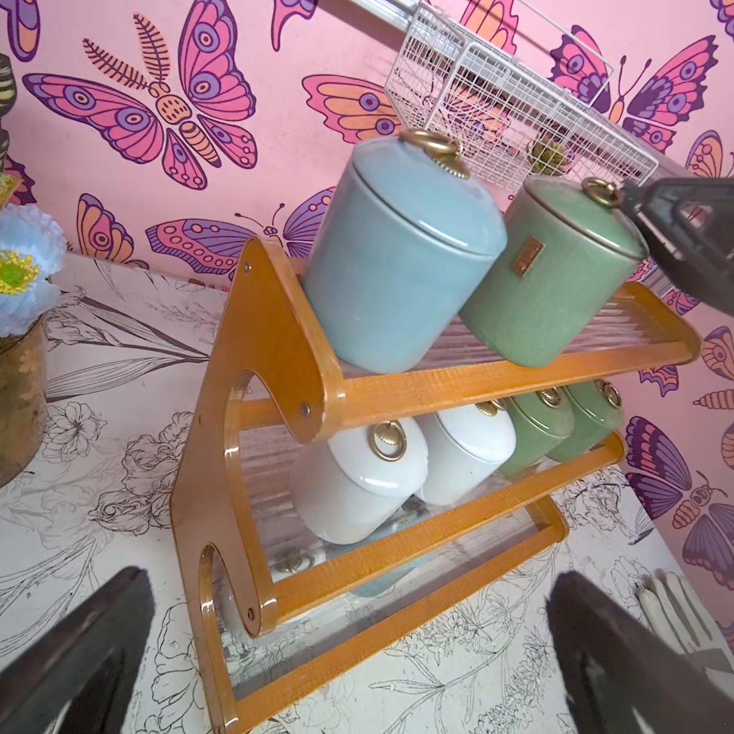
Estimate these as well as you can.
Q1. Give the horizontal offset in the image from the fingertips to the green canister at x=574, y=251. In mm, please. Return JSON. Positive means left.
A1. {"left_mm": -115}

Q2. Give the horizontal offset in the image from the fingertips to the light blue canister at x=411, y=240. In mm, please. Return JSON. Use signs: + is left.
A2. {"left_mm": -22}

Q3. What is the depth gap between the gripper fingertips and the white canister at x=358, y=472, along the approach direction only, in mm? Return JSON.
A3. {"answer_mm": 122}

